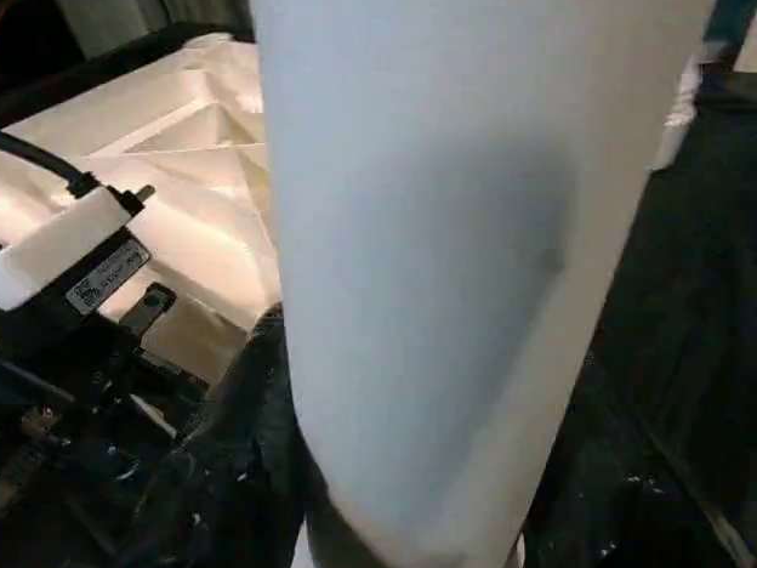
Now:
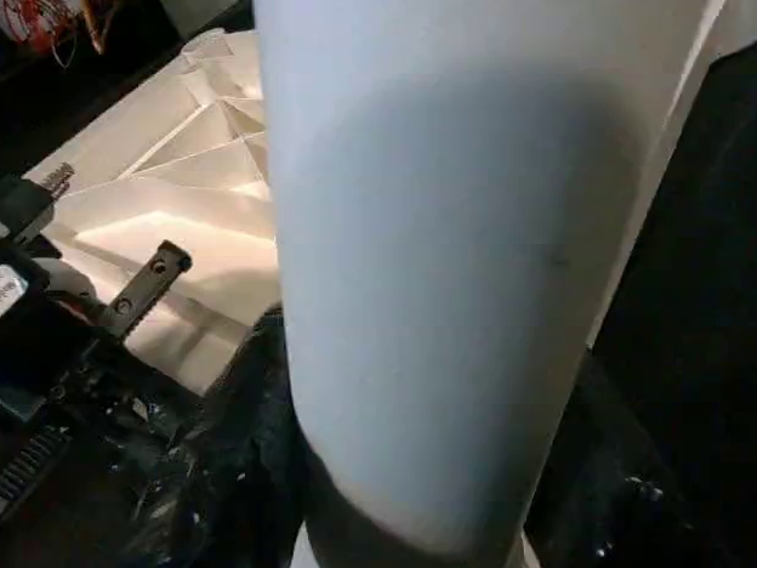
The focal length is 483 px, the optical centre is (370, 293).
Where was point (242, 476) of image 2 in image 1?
on the gripper
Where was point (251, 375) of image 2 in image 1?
on the gripper
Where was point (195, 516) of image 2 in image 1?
on the gripper
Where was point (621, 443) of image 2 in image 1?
on the gripper
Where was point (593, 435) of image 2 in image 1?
on the gripper
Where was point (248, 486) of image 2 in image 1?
on the gripper
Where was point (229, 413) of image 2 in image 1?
on the gripper
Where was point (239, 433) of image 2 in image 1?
on the gripper
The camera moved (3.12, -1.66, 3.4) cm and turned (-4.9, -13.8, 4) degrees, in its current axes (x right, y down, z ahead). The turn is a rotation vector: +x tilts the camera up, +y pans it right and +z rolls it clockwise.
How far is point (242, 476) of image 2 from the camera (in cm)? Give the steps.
Match in image 1: it moves with the camera, so can't triangulate
Depth ≈ 5.7 cm
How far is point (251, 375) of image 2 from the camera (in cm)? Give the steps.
Match in image 1: it moves with the camera, so can't triangulate
Depth ≈ 7.0 cm
